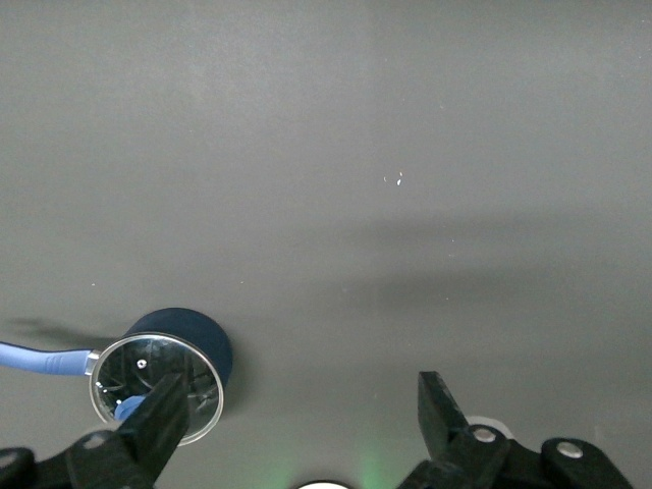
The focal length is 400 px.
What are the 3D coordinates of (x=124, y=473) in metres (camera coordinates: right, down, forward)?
(-0.045, 0.049, 0.086)

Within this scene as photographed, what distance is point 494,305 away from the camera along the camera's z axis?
573 millimetres

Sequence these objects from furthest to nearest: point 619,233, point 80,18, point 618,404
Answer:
point 618,404 → point 619,233 → point 80,18

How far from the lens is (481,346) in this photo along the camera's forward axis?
0.593m

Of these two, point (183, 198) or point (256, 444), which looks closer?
point (183, 198)

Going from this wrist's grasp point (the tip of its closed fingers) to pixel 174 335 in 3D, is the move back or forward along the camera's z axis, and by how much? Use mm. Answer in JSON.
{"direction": "forward", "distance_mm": 335}

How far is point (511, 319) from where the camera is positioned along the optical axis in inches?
22.82

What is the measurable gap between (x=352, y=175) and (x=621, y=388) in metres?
0.545

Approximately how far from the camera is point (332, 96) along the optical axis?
485 mm

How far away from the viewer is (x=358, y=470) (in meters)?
0.658

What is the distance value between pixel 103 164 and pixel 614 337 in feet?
2.520

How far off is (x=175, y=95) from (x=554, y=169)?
49.4cm

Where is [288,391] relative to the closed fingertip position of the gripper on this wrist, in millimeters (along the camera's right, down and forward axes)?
(-52, 159, 446)

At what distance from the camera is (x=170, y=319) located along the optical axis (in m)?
0.539

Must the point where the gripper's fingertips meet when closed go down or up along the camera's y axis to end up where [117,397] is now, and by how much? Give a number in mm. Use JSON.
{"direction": "down", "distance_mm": 132}

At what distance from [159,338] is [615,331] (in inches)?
25.59

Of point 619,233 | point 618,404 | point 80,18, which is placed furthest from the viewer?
point 618,404

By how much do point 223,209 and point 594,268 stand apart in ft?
1.724

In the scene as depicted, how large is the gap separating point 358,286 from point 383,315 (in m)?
0.059

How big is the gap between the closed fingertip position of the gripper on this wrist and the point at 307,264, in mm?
389

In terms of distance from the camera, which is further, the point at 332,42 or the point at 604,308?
the point at 604,308

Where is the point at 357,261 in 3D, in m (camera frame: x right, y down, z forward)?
(0.039, 0.017, 0.550)

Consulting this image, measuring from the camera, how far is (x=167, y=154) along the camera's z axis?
50.3 cm

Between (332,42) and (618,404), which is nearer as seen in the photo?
(332,42)

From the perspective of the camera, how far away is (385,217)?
532mm

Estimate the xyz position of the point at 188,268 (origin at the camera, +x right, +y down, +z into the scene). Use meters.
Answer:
(-0.195, 0.027, 0.549)

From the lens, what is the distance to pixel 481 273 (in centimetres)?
55.8
